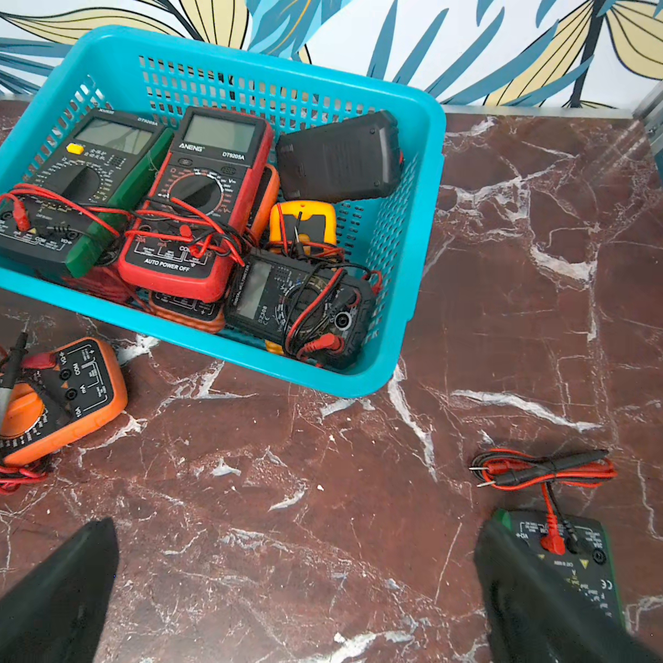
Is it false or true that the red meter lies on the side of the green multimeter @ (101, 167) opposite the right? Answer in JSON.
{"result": "false"}
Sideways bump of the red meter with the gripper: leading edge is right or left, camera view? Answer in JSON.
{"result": "left"}
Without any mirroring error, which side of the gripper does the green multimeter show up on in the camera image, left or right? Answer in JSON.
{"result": "left"}
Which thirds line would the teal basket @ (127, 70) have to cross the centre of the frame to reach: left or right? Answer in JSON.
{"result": "right"}
